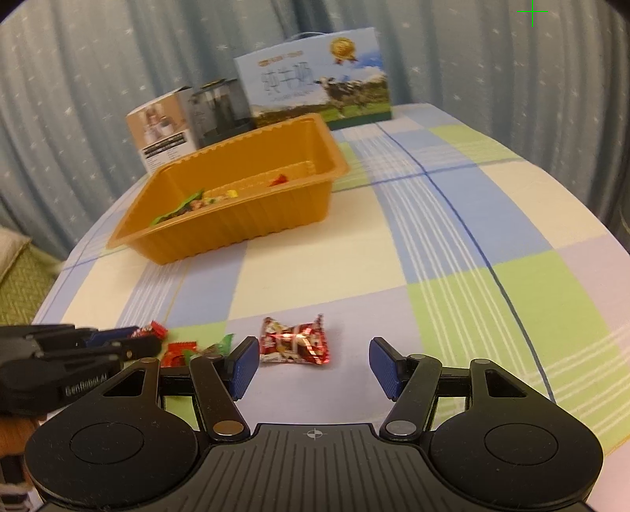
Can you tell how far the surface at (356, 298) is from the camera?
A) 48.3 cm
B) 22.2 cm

B

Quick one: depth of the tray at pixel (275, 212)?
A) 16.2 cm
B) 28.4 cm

B

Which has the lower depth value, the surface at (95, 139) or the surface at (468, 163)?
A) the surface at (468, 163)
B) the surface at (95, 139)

A

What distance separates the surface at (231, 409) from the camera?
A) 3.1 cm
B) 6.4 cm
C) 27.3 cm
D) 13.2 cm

B

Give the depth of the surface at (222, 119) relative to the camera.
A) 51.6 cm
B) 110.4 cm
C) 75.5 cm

A

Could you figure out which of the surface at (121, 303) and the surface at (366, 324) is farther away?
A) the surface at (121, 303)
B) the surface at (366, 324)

A

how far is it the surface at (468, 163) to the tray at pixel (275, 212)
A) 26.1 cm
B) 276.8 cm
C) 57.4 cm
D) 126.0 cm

A

